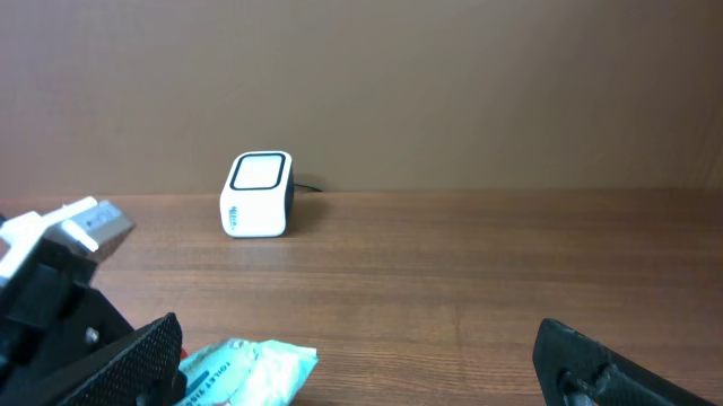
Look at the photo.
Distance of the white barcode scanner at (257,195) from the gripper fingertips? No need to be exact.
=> Roughly 17 inches
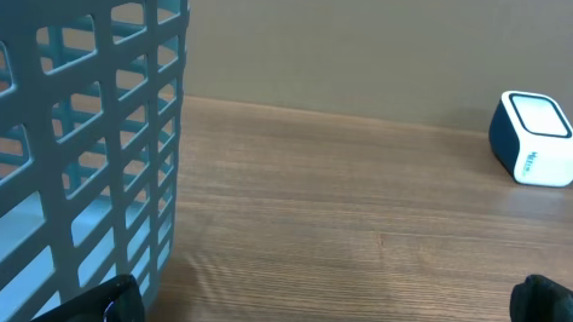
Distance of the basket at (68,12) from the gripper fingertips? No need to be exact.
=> Roughly 4 inches
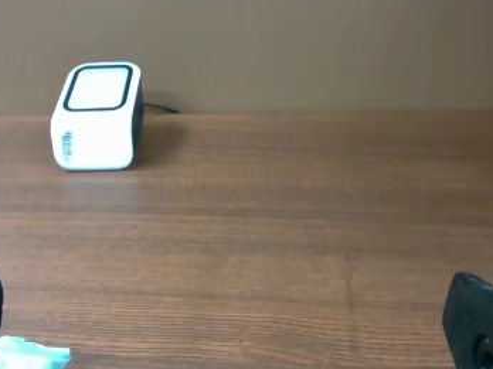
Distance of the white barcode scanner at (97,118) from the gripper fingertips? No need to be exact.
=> Roughly 17 inches
